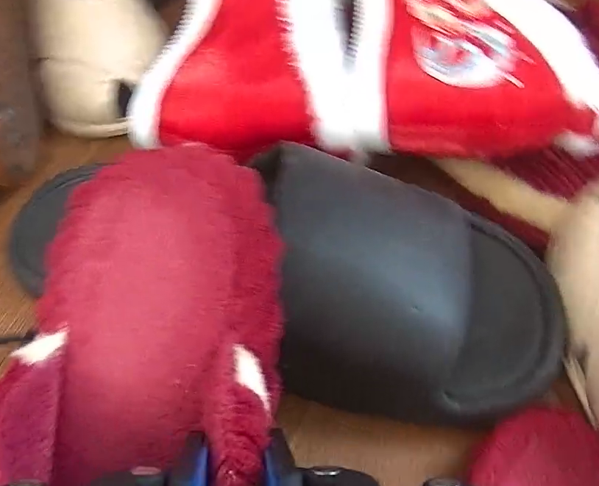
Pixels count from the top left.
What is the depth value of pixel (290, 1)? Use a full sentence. The estimated depth of pixel (290, 1) from the camera is 0.322 meters.
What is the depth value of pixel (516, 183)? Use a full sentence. The estimated depth of pixel (516, 183) from the camera is 0.289 meters.
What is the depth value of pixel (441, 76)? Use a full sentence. The estimated depth of pixel (441, 76) from the camera is 0.266 meters.
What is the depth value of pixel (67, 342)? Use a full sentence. The estimated depth of pixel (67, 342) from the camera is 0.124 meters.
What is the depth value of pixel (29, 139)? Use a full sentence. The estimated depth of pixel (29, 139) from the camera is 0.330 meters.
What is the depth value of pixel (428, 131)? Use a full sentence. The estimated depth of pixel (428, 131) from the camera is 0.270 meters.
